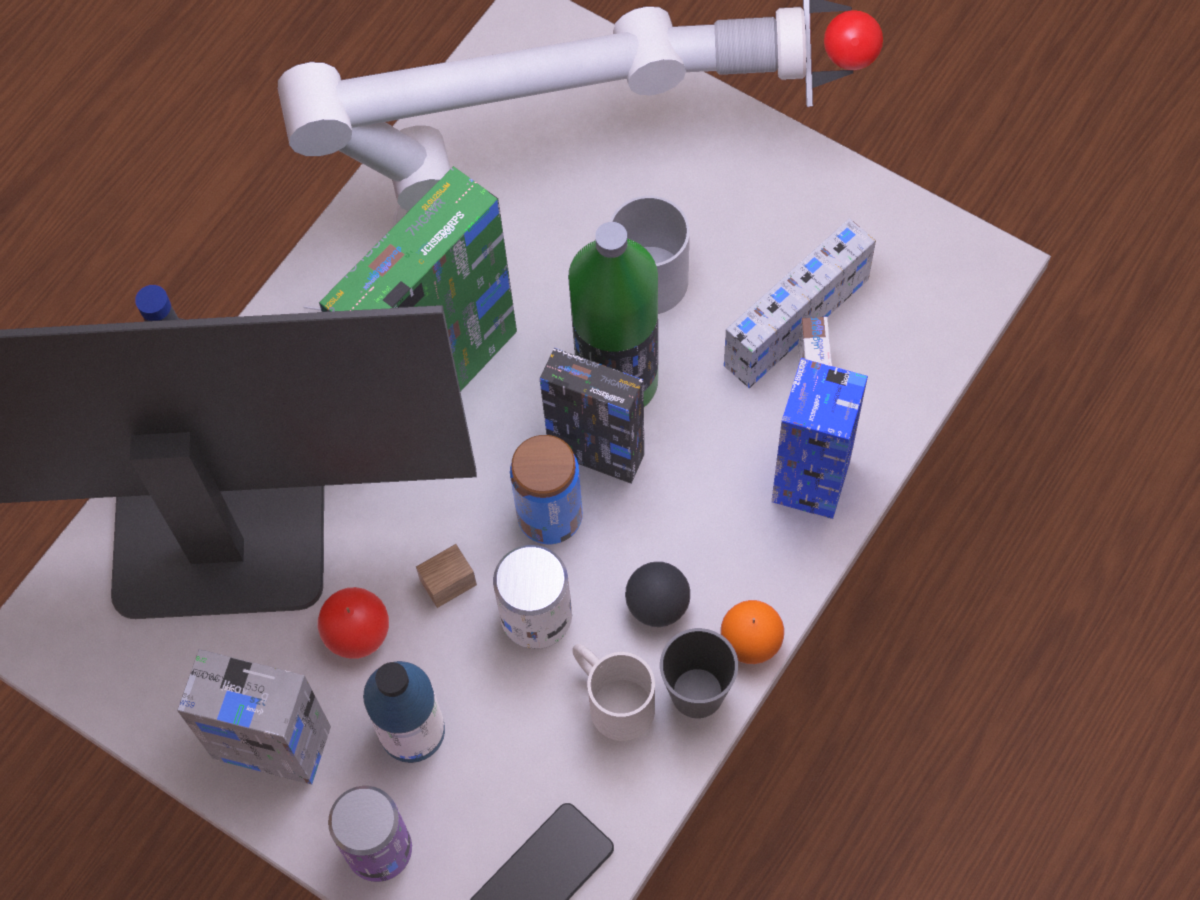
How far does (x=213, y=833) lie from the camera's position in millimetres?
2684

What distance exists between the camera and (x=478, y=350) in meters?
2.20

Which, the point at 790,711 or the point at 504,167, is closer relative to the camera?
the point at 504,167

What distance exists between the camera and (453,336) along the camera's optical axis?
2119 millimetres

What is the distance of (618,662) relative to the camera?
2.04 meters

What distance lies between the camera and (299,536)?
7.075 feet

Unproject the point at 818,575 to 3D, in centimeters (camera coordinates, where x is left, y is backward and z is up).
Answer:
(-22.6, -213.3, -13.0)

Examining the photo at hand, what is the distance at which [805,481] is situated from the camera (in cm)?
209.2

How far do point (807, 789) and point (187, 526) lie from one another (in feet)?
3.28

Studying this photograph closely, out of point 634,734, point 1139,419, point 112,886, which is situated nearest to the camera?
point 634,734

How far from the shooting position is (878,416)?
2.21m

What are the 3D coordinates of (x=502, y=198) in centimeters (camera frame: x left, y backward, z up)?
(11.0, -232.8, 28.4)

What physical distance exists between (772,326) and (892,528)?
750 mm

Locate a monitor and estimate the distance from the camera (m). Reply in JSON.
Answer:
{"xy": [227, 434], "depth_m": 1.923}

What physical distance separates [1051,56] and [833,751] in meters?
1.15

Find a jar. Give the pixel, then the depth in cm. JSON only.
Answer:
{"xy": [546, 489], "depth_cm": 203.1}

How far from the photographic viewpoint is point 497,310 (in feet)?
7.13

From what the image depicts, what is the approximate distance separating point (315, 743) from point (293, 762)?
48 millimetres
